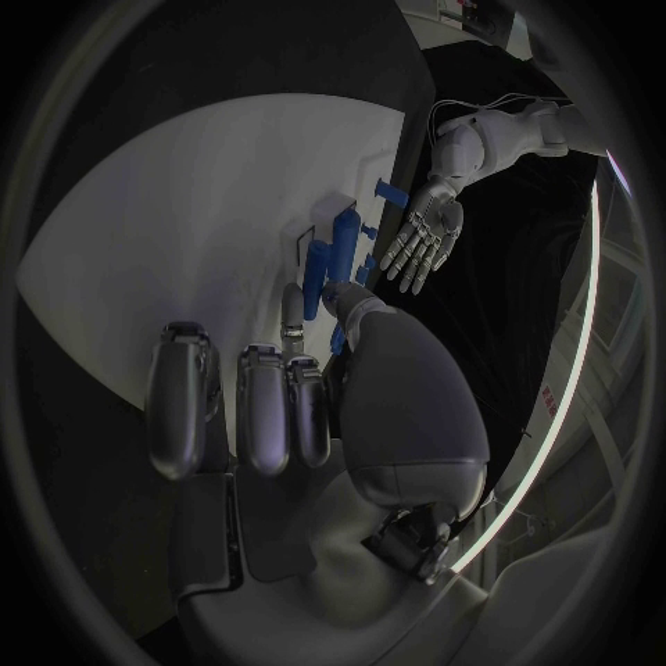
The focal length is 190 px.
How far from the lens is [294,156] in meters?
0.091

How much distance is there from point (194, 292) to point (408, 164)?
1.712ft

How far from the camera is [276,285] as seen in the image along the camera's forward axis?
13.2 centimetres

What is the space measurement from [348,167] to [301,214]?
2.77 inches

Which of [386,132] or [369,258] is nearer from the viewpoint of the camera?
[386,132]

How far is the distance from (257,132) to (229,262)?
5.4 cm

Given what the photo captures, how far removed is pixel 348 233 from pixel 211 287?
0.100 meters

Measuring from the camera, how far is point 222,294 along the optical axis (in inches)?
3.55

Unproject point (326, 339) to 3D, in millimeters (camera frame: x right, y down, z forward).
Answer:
(-2, 10, 330)

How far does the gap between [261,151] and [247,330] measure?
0.089 m

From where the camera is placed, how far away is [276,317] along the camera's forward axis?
0.493ft

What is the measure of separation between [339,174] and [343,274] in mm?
71

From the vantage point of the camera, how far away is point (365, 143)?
0.497ft

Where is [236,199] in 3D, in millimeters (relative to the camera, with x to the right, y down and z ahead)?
(-43, -50, 74)

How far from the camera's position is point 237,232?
83mm

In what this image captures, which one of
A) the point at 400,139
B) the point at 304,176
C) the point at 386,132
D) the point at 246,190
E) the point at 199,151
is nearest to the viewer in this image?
the point at 199,151

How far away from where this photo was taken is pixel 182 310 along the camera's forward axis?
0.230 feet

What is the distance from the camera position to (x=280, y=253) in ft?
0.395

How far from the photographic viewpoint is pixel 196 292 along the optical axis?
75 millimetres

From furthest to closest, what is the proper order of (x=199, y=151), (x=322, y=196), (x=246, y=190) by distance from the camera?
(x=322, y=196) > (x=246, y=190) > (x=199, y=151)

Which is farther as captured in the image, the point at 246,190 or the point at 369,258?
the point at 369,258

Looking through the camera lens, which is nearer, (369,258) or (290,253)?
(290,253)

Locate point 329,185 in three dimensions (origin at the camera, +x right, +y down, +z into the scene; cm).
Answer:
(0.1, -9.5, 13.4)
